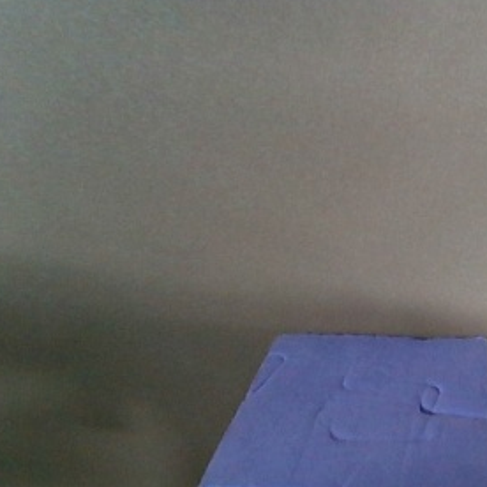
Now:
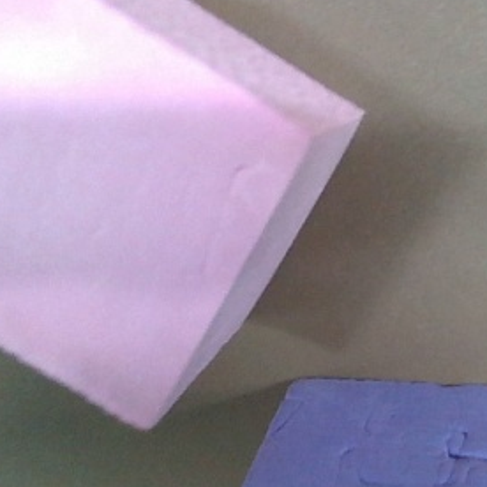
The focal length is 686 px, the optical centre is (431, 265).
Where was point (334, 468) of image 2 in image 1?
moved
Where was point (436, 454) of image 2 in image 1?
moved
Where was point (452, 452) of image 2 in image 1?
moved
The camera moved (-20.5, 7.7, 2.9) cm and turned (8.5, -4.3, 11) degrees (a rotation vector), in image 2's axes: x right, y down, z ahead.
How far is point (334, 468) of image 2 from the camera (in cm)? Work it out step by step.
Match in image 1: it moved, so can't triangulate
Depth by eye ≈ 13.8 cm
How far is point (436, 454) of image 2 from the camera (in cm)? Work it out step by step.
Match in image 1: it moved, so can't triangulate
Depth by eye ≈ 14.3 cm
